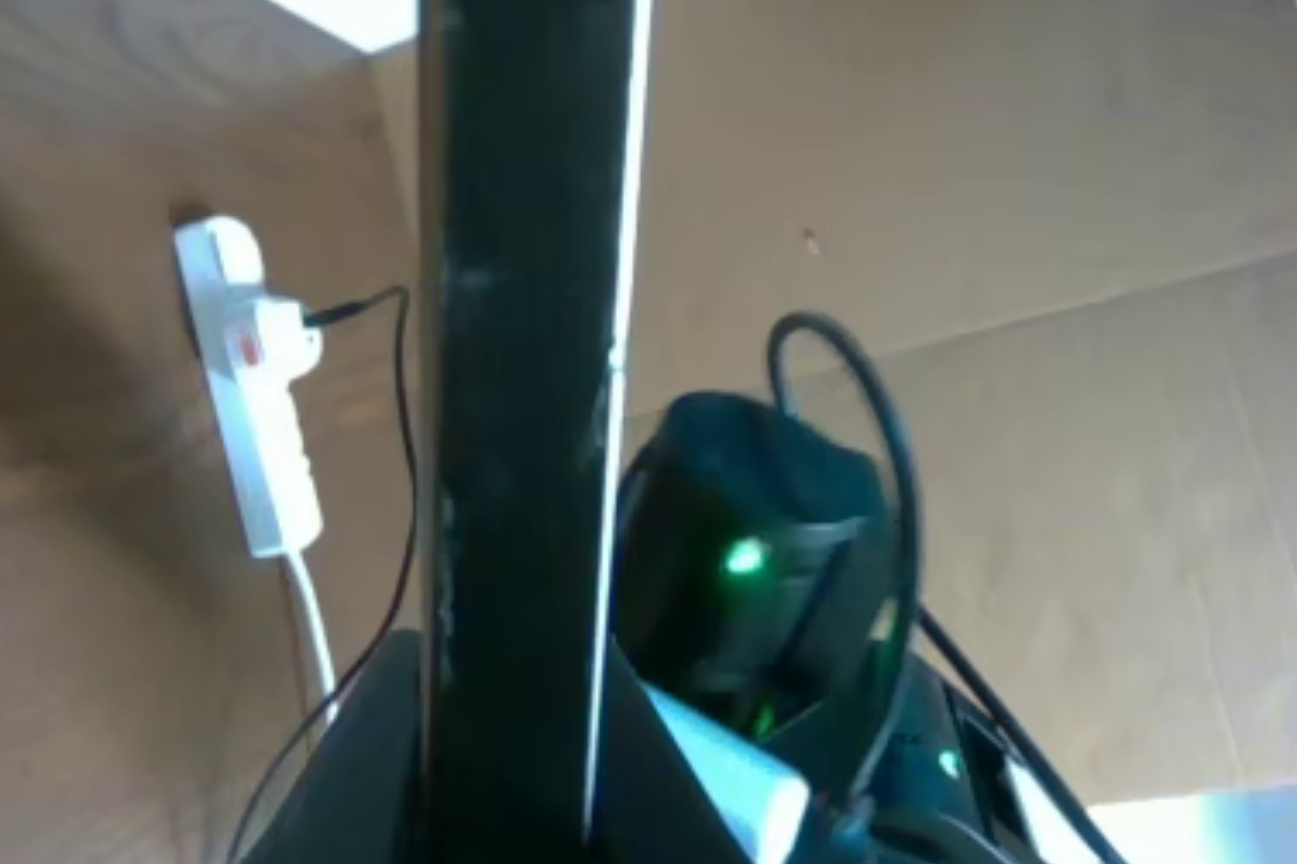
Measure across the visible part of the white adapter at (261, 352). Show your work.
Physical size ≈ 20.4 cm
Opposite edges: (228, 217), (309, 541)
Apparent size = √((309 − 228)² + (541 − 217)²) = 334 px
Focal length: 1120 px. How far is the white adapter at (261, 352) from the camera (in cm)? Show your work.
Distance from the camera = focal length × physical size ÷ apparent size = 1120 × 20.4 ÷ 334 = 68.4 cm
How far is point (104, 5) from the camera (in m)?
0.673
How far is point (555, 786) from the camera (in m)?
0.068
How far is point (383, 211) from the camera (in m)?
1.045
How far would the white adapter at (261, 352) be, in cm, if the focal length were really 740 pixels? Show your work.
Distance from the camera = focal length × physical size ÷ apparent size = 740 × 20.4 ÷ 334 = 45.2 cm
